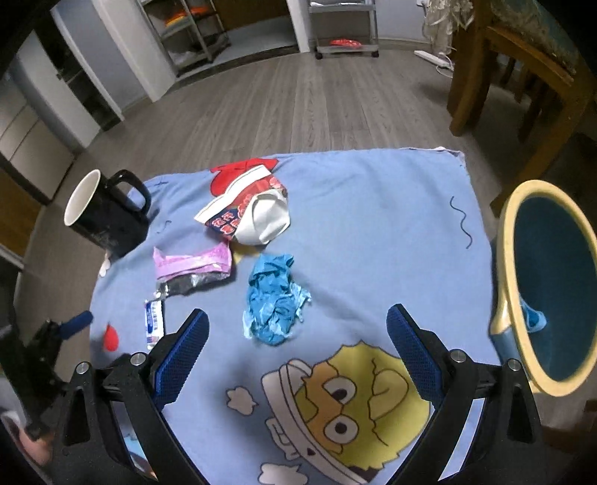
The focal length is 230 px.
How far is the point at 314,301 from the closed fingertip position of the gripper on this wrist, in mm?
71

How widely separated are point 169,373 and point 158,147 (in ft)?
3.563

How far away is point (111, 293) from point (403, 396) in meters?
0.373

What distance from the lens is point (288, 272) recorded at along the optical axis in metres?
0.198

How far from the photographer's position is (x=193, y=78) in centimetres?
122.9

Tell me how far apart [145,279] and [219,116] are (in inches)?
32.46

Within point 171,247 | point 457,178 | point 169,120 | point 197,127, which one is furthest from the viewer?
point 169,120

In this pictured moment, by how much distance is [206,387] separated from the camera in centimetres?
18.1

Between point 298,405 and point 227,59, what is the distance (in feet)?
6.629

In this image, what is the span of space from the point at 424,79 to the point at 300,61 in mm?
647

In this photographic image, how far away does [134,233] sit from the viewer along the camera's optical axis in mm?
253

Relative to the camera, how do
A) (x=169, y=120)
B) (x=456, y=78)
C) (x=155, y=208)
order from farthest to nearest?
1. (x=169, y=120)
2. (x=456, y=78)
3. (x=155, y=208)

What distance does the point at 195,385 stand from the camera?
0.600ft

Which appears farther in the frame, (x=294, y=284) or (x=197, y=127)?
(x=197, y=127)

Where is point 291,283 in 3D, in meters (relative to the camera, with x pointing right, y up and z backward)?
(-0.007, -0.032, -0.196)

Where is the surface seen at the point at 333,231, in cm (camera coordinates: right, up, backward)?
(3.3, 1.5, -22.1)

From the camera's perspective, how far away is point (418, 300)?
175 mm

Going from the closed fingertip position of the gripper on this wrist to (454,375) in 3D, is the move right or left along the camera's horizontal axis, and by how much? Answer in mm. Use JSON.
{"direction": "right", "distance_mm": 51}

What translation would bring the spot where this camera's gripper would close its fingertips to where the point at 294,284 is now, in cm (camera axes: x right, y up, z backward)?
(-0.5, 0.4, -6.7)

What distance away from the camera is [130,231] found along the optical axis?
24.5 centimetres

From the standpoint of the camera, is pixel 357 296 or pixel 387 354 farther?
pixel 357 296

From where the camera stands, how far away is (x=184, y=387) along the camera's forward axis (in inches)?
7.20

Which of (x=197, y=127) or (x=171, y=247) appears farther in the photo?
(x=197, y=127)

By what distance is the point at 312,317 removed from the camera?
7.63 inches

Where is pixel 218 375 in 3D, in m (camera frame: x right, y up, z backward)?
(-0.077, -0.124, -0.185)

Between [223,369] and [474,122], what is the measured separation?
36.97 inches

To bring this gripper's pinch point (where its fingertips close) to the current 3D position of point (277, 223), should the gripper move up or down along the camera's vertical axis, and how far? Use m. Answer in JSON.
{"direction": "up", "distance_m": 0.058}
